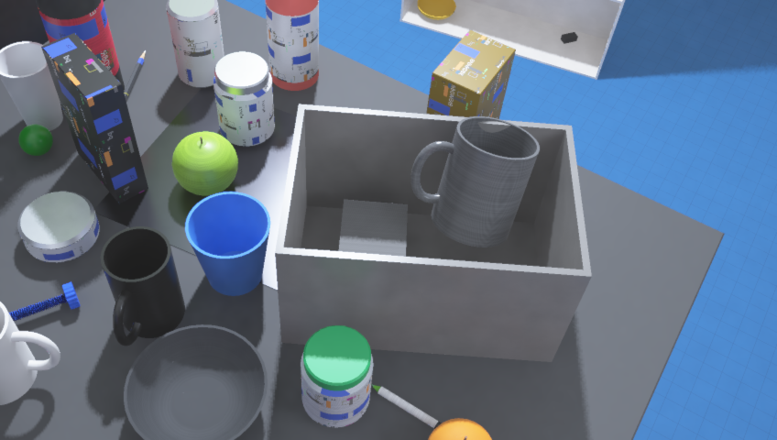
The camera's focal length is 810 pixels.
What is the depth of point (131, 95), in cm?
111.7
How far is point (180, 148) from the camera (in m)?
0.977
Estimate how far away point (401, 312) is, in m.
0.836
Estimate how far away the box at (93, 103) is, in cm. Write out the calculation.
Actual span ≈ 20.3 cm
Endpoints: (70, 35), (127, 199)
Span in pixels = √((127 - 70)² + (199 - 35)²) = 174 px
Distance from the camera = focal length × actual span / span in pixels = 810 × 20.3 / 174 = 94.5 cm
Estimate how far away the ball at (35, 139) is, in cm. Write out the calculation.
Actual span ≈ 3.8 cm
Endpoints: (35, 125), (35, 155)
Span in pixels = 155 - 125 = 30 px
Distance from the camera = focal length × actual span / span in pixels = 810 × 3.8 / 30 = 102.6 cm
